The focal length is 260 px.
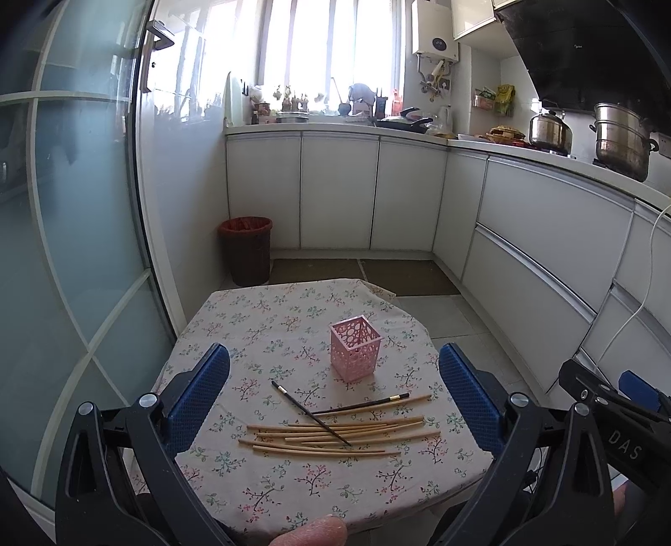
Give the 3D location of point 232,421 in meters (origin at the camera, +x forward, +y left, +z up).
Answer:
(0.376, 0.183, -0.260)

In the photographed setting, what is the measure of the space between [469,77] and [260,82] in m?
1.522

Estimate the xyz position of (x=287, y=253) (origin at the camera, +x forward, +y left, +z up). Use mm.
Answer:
(1506, 284, 126)

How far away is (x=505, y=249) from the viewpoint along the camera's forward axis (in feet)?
2.813

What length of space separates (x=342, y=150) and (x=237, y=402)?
3.983 feet

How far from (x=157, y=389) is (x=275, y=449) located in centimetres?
27.3

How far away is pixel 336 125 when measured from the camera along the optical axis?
1154 millimetres

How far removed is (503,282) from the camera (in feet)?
2.895

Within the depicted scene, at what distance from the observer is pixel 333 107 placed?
1.638 meters

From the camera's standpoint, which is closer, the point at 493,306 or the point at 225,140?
the point at 493,306

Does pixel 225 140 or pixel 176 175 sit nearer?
pixel 176 175

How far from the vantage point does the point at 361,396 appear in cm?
45.2

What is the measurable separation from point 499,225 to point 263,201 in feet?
3.820

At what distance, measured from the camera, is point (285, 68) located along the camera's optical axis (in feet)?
4.781

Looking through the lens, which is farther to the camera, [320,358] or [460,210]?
[460,210]

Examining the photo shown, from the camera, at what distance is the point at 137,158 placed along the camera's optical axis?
14.04 inches

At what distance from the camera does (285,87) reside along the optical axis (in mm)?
1502
